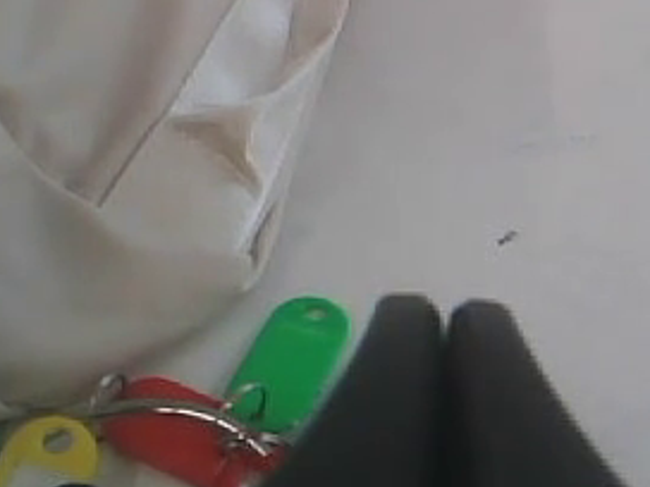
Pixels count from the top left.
### In this photo, does the key tags near (44, 471) lie less than 13 cm from the point the shot was taken from? (Y/N)
N.

### closer one? point (170, 278) / point (567, 118)
point (170, 278)

### What's the depth to point (601, 216) in centimeters?
36.2

### What distance is point (519, 349) from the camera at in centimeters?
10.4

